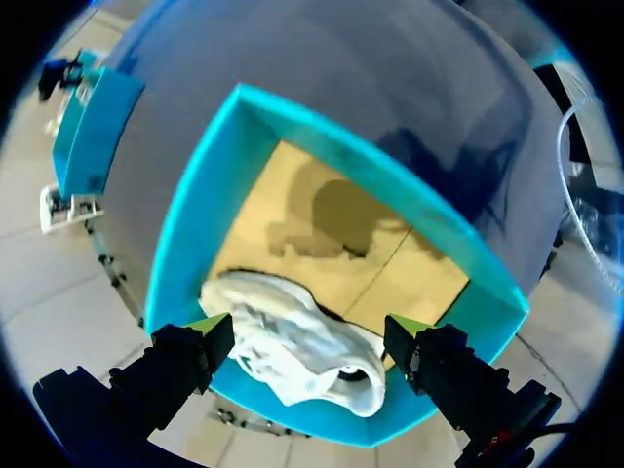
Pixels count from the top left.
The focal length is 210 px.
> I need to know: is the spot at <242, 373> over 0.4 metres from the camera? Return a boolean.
False
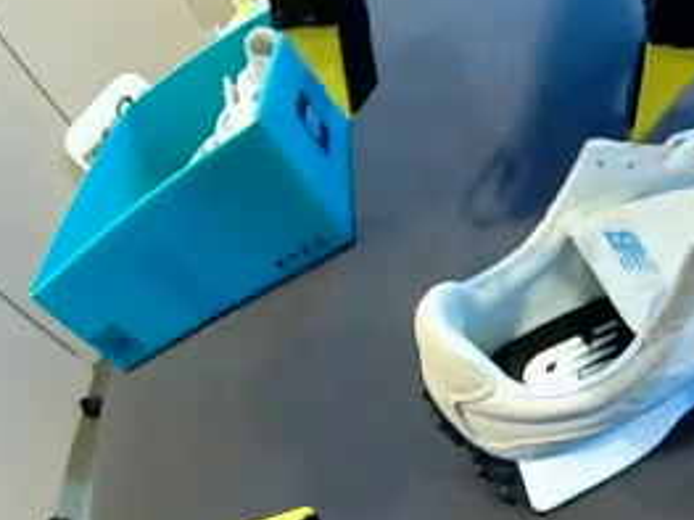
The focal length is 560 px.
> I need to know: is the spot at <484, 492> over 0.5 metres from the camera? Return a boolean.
False
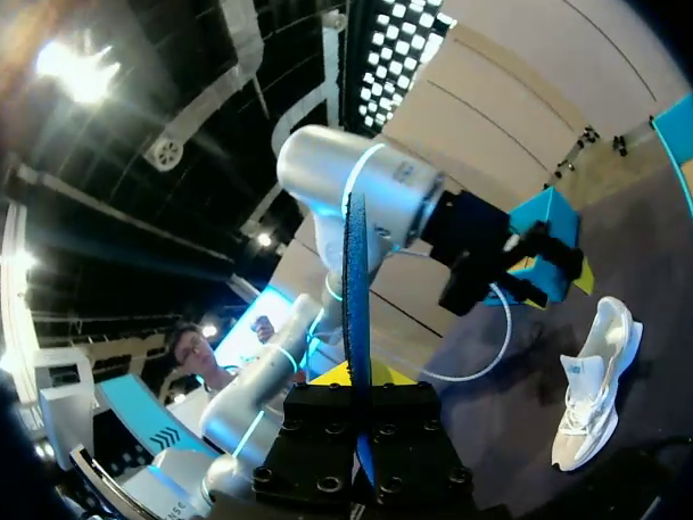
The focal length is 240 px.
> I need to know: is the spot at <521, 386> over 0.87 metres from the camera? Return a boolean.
False
